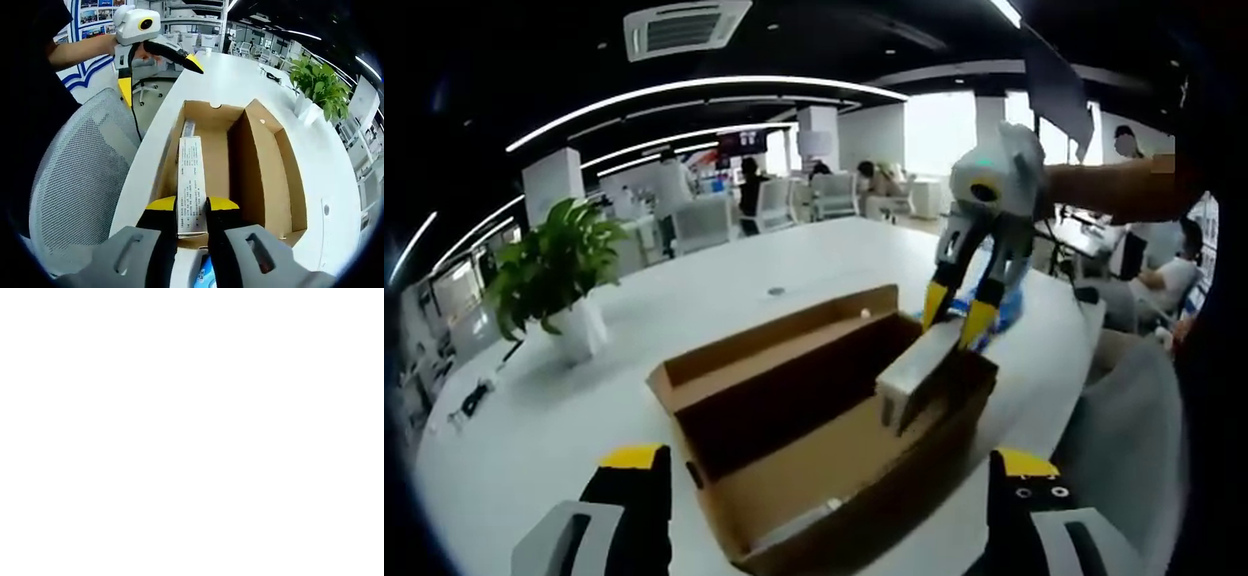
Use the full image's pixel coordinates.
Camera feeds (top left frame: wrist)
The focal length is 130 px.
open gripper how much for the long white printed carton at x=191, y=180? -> About 2.7 cm.
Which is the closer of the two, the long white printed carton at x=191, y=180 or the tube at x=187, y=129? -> The long white printed carton.
